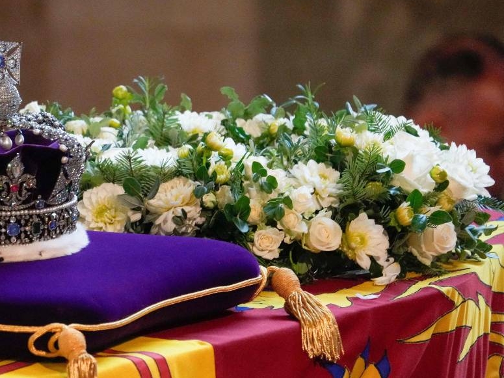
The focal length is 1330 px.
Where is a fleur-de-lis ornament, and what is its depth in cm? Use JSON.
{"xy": [13, 183], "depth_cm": 185.3}
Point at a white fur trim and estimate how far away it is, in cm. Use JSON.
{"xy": [6, 250], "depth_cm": 184.2}
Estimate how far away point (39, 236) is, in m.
1.876
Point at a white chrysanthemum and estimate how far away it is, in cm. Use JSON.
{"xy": [413, 159], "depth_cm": 218.9}
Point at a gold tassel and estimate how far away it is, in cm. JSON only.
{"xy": [309, 316], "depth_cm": 187.2}
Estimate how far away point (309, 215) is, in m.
2.113
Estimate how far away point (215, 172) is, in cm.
216.6
